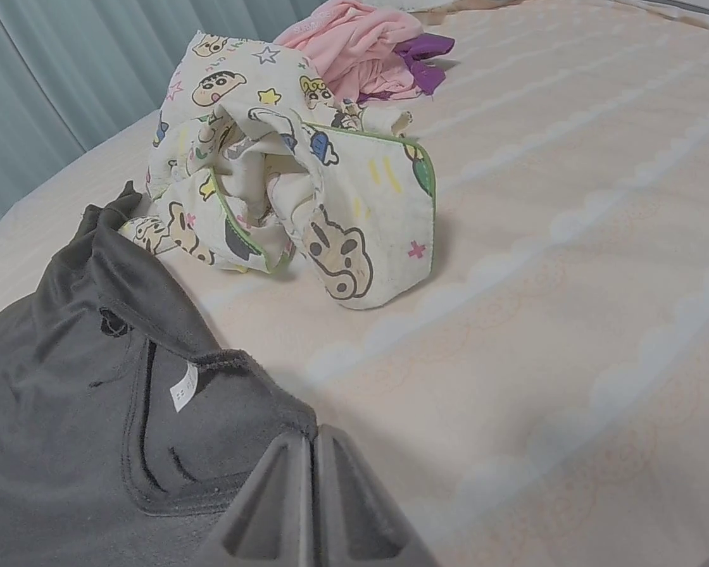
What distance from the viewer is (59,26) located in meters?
0.778

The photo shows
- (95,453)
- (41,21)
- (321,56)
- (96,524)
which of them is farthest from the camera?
(41,21)

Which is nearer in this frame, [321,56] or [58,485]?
[58,485]

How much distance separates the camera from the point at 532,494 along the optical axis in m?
0.093

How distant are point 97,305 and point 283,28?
5.068 ft

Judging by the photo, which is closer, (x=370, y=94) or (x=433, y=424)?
(x=433, y=424)

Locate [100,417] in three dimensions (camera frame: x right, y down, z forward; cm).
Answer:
(-13.7, 7.7, 14.2)

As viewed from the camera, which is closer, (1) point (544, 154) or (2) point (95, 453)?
(2) point (95, 453)

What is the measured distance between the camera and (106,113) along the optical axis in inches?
43.76

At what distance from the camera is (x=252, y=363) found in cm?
12.7

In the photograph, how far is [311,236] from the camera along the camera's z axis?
0.139 m

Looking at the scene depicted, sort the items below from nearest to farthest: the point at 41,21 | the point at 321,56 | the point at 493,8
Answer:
the point at 321,56 < the point at 493,8 < the point at 41,21

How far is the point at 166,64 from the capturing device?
3.617 feet

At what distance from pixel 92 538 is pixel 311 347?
0.140 metres

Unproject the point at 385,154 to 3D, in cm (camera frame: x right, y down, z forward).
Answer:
(1.5, -5.8, 14.4)

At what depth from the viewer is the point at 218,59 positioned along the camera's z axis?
0.919 ft

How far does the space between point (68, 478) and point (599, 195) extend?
1.095 ft

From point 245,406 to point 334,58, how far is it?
331 millimetres

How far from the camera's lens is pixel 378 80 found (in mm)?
341

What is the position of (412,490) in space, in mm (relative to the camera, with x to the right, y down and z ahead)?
(22, 71, 104)

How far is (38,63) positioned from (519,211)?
181.7 cm

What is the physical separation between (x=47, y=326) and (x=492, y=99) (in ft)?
1.506

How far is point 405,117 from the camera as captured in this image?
0.236 m
